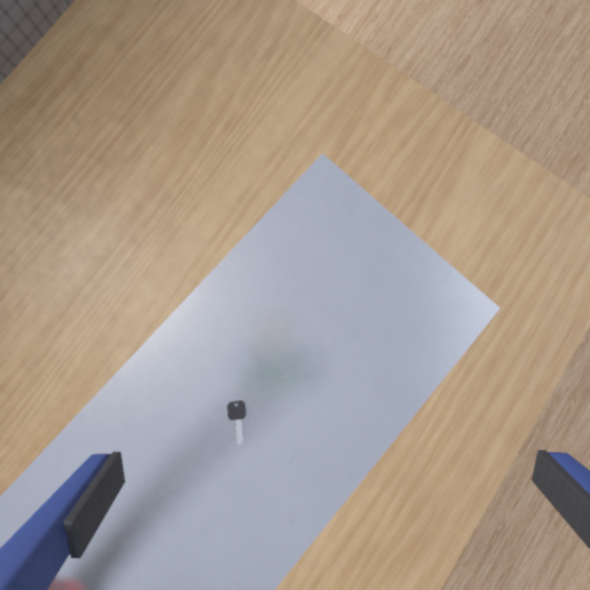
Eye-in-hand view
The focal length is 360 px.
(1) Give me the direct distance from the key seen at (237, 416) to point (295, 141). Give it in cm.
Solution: 31
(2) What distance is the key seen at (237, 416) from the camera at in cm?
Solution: 37
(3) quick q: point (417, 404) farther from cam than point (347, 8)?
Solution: nope
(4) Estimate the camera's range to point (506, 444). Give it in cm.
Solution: 39
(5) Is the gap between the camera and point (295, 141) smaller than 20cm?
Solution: nope
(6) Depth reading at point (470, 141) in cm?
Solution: 42
